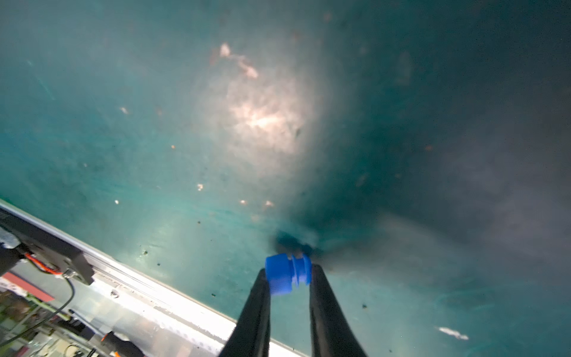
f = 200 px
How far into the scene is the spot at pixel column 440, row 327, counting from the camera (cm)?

9.1

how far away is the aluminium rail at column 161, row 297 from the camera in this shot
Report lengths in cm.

19.8

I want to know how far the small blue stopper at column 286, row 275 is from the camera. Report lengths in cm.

8.4

